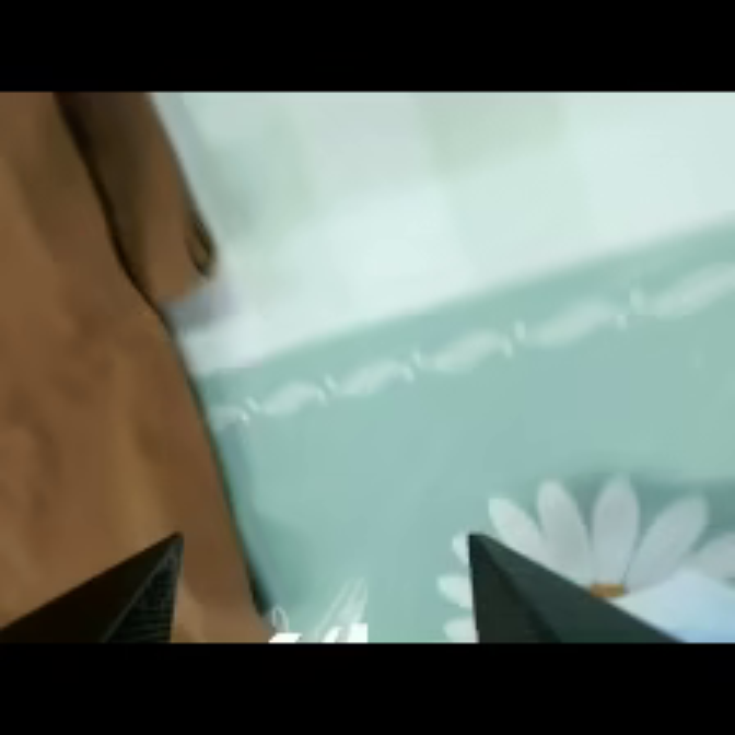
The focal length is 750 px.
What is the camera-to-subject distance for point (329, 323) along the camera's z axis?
0.29 metres

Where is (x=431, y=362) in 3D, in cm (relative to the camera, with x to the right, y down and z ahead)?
(4.2, -1.7, 27.8)

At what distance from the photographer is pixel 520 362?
0.27 m

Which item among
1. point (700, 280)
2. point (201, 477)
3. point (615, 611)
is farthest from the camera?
point (201, 477)

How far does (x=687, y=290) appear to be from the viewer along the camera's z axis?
237 millimetres

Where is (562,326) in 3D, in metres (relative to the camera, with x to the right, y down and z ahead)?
(0.083, -0.028, 0.256)

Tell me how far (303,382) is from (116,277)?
90 mm

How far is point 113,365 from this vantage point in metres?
0.33

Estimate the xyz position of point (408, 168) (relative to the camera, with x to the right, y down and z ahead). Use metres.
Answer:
(0.030, -0.081, 0.255)

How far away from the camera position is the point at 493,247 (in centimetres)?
25.5

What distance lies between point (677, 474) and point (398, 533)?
107 millimetres

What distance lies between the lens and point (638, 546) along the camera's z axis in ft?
0.90

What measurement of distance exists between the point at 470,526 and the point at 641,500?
0.210 ft

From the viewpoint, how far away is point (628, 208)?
0.772ft

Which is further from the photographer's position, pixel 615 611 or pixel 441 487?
pixel 441 487

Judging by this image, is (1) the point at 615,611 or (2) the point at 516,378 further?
(2) the point at 516,378

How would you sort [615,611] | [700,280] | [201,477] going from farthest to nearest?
1. [201,477]
2. [700,280]
3. [615,611]

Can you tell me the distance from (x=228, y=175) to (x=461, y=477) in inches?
5.69

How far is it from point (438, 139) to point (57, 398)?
20.8 cm

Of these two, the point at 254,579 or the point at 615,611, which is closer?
the point at 615,611

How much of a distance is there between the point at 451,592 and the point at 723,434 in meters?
0.12

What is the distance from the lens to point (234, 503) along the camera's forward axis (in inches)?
13.34

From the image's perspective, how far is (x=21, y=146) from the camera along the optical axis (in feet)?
0.97
